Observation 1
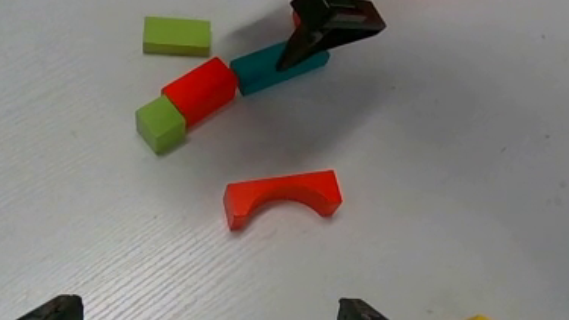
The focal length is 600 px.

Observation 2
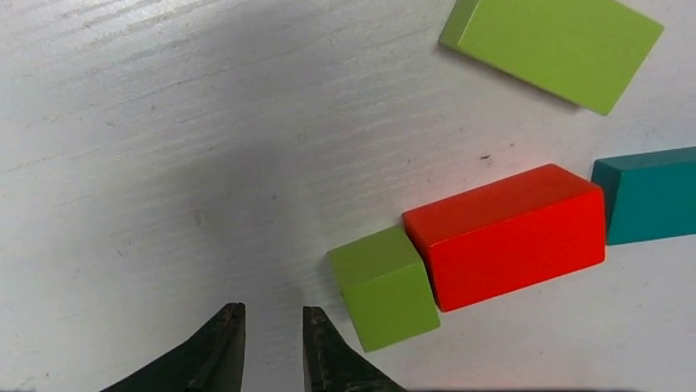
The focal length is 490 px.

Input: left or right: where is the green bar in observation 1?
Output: left
